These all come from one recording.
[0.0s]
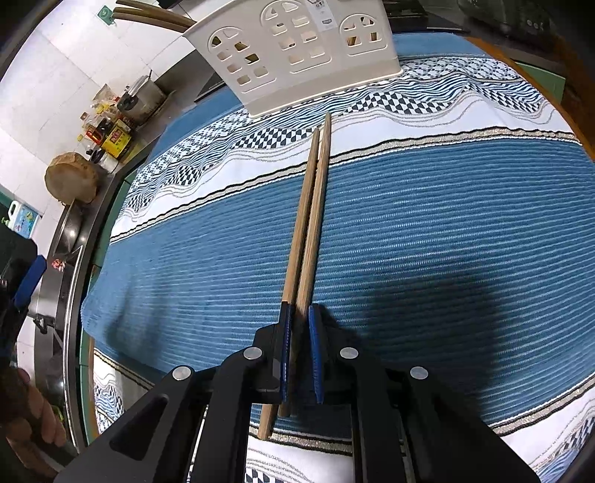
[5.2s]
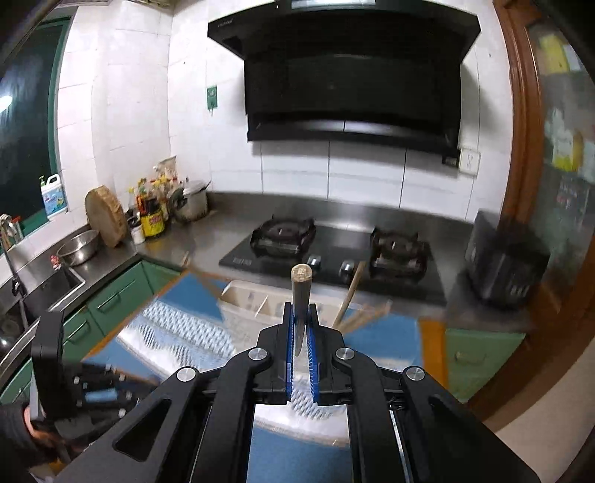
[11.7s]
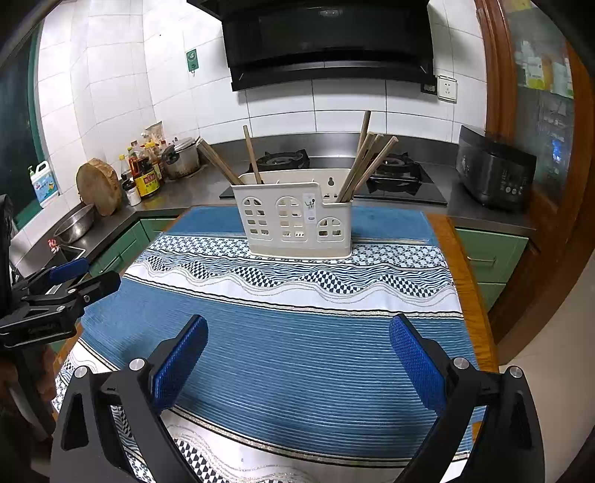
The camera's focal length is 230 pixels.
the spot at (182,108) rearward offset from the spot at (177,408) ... 77.8cm
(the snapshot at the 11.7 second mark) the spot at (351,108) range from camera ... 85.1cm
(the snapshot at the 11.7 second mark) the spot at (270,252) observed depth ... 41.9cm
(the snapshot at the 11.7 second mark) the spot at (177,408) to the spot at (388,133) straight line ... 114.6cm
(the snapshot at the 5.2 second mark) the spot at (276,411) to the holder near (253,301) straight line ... 20.0cm
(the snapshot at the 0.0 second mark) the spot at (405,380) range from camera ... 6.5cm
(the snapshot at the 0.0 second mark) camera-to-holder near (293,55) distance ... 16.1cm
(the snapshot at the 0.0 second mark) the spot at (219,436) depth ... 4.2cm
